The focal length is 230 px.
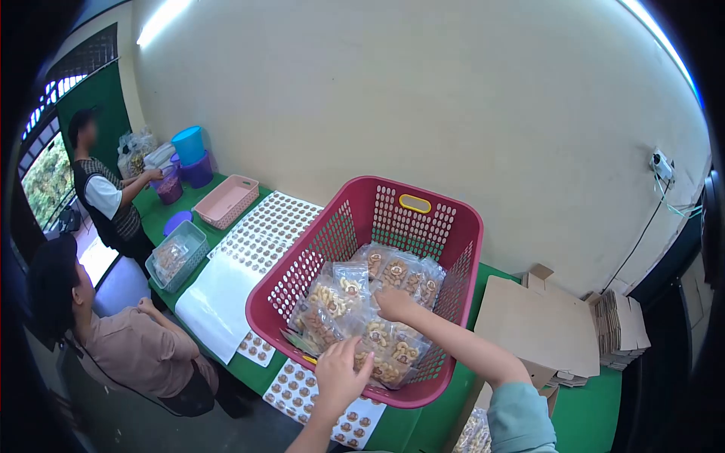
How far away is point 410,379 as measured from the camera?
494mm

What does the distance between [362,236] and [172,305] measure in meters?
0.85

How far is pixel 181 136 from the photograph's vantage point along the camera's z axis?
978mm

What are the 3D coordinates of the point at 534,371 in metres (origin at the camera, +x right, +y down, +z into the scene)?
(0.573, 0.485, 0.521)

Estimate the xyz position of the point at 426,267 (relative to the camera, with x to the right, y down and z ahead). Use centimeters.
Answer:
(19.6, 12.2, 73.5)

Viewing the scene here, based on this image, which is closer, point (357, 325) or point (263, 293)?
point (263, 293)

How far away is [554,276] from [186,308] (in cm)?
150.0

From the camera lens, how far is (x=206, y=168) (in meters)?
1.25

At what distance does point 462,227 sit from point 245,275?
0.80 m

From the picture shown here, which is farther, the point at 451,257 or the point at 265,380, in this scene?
the point at 451,257

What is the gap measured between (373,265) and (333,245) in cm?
14.3

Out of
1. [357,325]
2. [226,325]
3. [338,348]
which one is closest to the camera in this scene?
[338,348]

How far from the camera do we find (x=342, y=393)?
0.910 ft

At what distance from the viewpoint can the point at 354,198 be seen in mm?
736

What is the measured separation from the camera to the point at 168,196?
3.509ft

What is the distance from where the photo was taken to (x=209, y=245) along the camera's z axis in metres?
0.87

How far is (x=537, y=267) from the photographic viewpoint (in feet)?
2.52

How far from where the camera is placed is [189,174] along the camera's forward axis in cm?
117.5

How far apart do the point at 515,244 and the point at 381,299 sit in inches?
25.42

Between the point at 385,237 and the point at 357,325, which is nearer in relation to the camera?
the point at 357,325

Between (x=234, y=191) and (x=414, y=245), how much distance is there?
1.01 metres

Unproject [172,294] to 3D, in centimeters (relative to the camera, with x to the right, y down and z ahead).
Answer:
(-81.3, 27.0, 68.4)

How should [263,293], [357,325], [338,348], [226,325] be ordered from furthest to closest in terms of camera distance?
1. [226,325]
2. [357,325]
3. [263,293]
4. [338,348]
